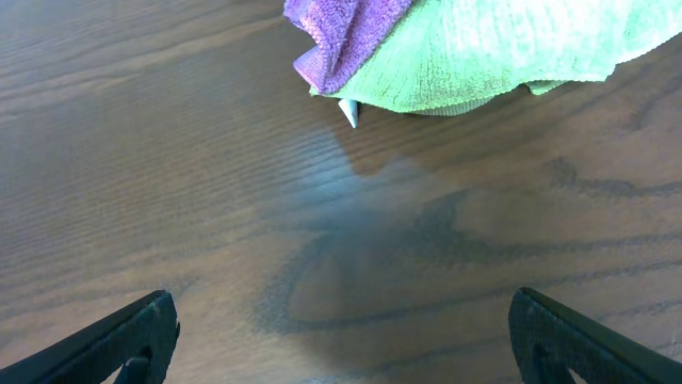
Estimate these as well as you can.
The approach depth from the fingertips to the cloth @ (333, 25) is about 11.8 centimetres.
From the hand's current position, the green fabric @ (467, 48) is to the right.
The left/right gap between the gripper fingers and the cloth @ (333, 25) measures 0.3 centimetres left.
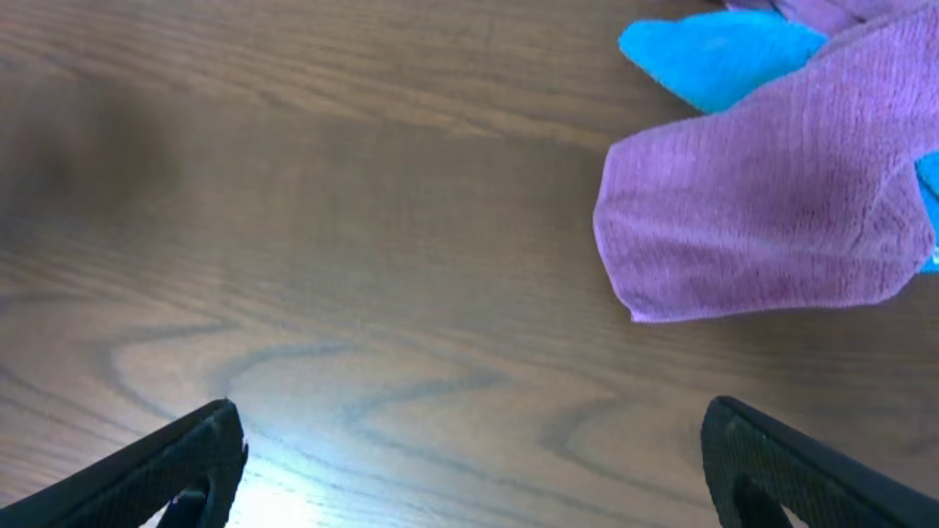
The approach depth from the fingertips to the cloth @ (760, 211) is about 20.4 centimetres.
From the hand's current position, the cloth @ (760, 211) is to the right.
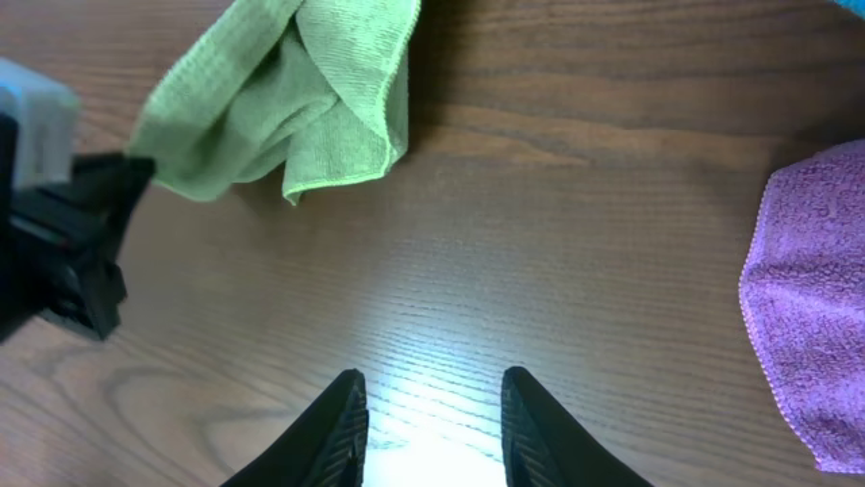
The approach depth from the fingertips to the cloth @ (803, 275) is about 9.3 centimetres.
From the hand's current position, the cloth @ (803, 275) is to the right.
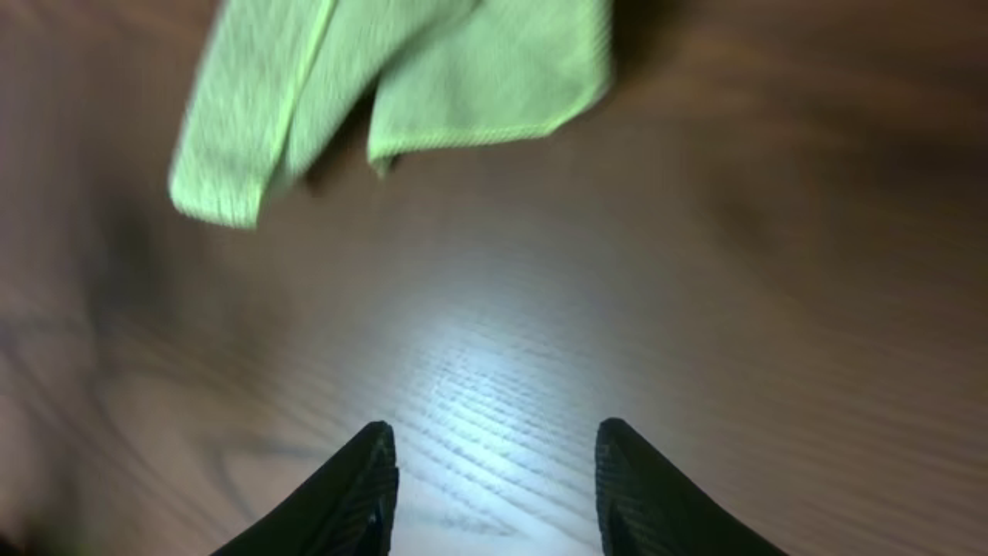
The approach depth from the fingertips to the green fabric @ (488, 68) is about 14.1 centimetres.
